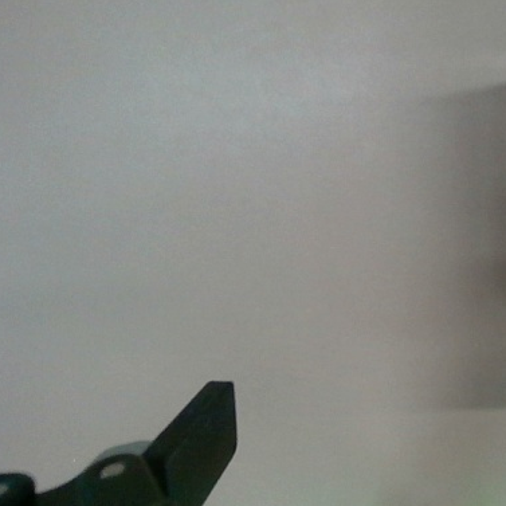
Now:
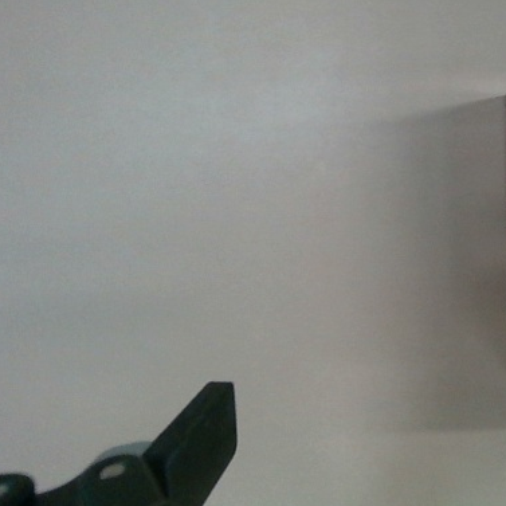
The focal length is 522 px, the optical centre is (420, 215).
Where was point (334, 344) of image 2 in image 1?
[375, 322]
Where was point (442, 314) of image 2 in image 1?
[483, 293]
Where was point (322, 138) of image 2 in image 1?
[367, 115]
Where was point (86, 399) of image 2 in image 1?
[124, 376]
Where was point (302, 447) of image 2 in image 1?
[341, 424]
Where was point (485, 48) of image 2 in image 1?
out of view
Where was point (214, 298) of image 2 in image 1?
[254, 276]
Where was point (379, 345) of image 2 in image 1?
[420, 323]
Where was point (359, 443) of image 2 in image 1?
[397, 420]
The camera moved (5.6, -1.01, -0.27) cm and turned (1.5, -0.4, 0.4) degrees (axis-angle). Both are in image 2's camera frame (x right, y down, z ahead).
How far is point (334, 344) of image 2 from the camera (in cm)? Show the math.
Match in image 1: (375, 322)
Lens distortion: small
With the camera's turn undone = (375, 322) rotated by (-1.5, 0.4, -0.4) degrees = (379, 337)
Parallax in x = 379 − 334 = 45 px
Pixels from centre = 379 − 420 = -41 px
Depth = (focal length × move right − pixels from centre × move ahead) ÷ parallax = (522 × 5.6 − (-41) × (-0.27)) ÷ 45 = (2923.2 − 11.07) ÷ 45 = 2912.13 ÷ 45 = 64.7 cm
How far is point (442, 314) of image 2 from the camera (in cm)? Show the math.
Match in image 1: (483, 293)
Lens distortion: small
With the camera's turn undone = (483, 293) rotated by (-1.5, 0.4, -0.4) degrees = (488, 307)
Parallax in x = 488 − 442 = 46 px
Pixels from centre = 488 − 420 = 68 px
Depth = (focal length × move right − pixels from centre × move ahead) ÷ parallax = (522 × 5.6 − 68 × (-0.27)) ÷ 46 = (2923.2 − (-18.36)) ÷ 46 = 2941.56 ÷ 46 = 63.9 cm
